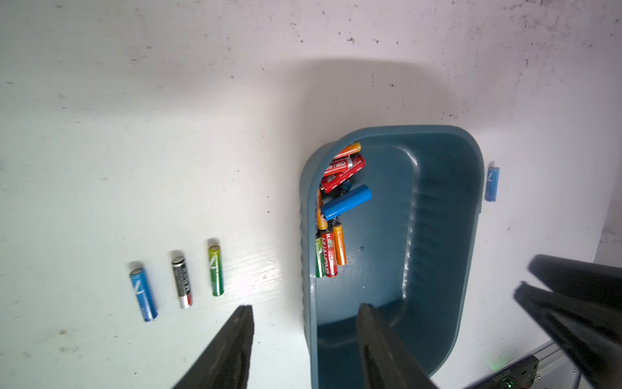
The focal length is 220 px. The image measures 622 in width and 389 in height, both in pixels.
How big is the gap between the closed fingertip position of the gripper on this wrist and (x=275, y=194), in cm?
12.2

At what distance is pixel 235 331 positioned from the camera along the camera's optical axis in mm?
76

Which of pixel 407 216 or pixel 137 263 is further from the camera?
pixel 407 216

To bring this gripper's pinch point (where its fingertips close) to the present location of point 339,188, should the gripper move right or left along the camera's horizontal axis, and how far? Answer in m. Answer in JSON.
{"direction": "right", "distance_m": 0.031}

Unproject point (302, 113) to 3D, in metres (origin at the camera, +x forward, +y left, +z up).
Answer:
(0.195, 0.005, 0.066)

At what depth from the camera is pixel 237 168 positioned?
0.616ft

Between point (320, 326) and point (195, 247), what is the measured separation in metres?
0.160

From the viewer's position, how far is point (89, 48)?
14.3 cm

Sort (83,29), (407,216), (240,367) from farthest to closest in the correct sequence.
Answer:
1. (407,216)
2. (83,29)
3. (240,367)

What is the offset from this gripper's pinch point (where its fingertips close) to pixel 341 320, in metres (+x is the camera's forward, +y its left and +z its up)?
(0.161, -0.038, -0.091)

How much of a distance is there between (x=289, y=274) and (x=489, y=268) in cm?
31.7

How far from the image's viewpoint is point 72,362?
180mm

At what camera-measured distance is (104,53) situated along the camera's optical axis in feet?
0.479

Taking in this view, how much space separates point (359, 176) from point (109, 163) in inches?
8.21

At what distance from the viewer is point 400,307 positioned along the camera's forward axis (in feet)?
0.906

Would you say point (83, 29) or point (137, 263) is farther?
point (137, 263)

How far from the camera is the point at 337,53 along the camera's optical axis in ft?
0.635

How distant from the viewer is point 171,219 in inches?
7.11

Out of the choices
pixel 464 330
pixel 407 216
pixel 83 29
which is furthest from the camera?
pixel 464 330

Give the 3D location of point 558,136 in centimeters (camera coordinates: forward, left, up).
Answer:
(31.8, -36.7, 7.6)

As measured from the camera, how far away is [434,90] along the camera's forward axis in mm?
234

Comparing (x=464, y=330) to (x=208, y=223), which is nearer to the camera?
(x=208, y=223)

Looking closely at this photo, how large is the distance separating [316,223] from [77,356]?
22.5cm

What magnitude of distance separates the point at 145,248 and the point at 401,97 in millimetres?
269

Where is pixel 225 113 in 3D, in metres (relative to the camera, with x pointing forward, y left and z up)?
(0.176, 0.067, 0.060)

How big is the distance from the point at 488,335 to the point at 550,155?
291 mm

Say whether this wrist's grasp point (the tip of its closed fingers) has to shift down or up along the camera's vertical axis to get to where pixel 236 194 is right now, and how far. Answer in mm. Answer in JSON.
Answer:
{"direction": "up", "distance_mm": 49}
